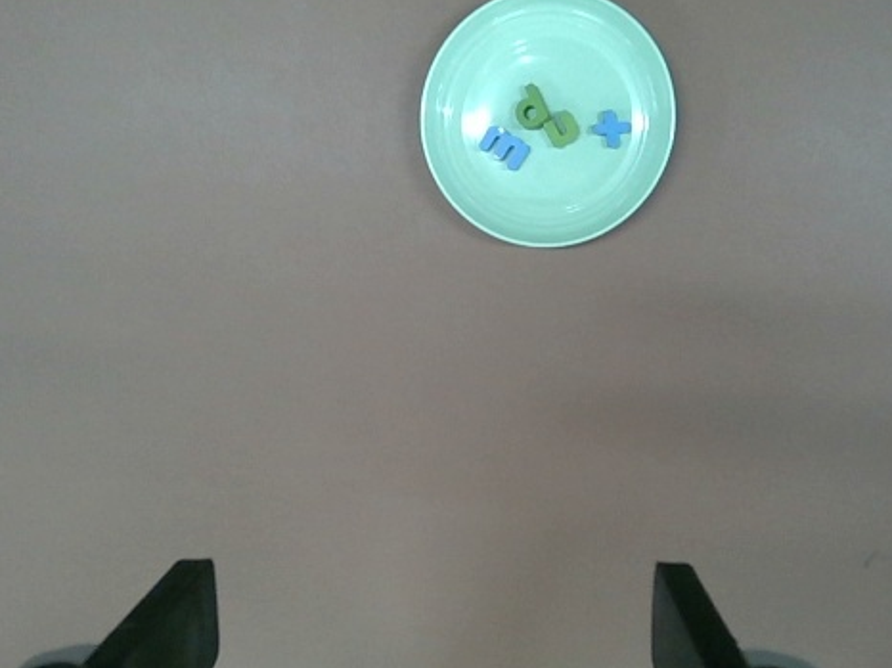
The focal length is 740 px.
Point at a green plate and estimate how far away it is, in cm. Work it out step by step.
Location: (565, 43)
Edges: (422, 116), (676, 116)
Apparent size = 676 − 422 = 254 px
Real size ≈ 20.0 cm
Depth = focal length × real size / apparent size = 740 × 20.0 / 254 = 58.3 cm
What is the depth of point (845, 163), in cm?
60.3
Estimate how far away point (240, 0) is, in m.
0.600
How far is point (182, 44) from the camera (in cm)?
60.8
